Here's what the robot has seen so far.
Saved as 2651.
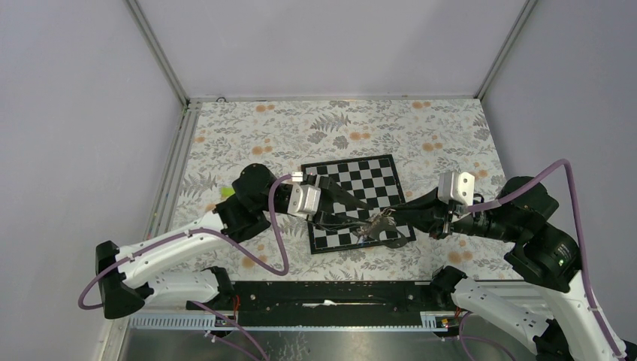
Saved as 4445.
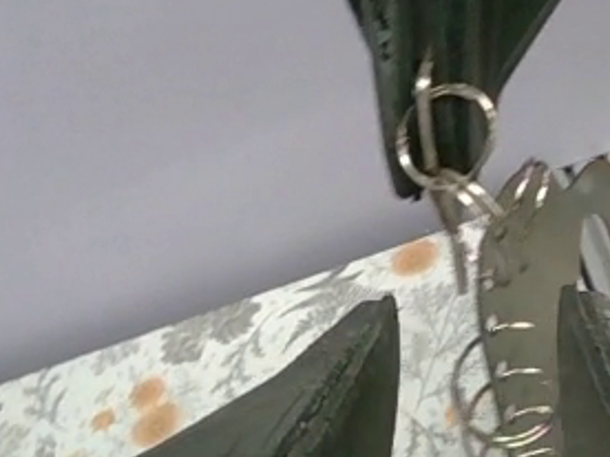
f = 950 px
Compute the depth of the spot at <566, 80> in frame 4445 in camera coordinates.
73.8 cm
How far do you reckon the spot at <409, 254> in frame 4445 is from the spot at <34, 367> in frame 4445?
35.7 cm
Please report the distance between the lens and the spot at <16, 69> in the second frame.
72.7 cm
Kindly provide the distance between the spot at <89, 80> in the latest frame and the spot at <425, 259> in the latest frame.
28.9 cm
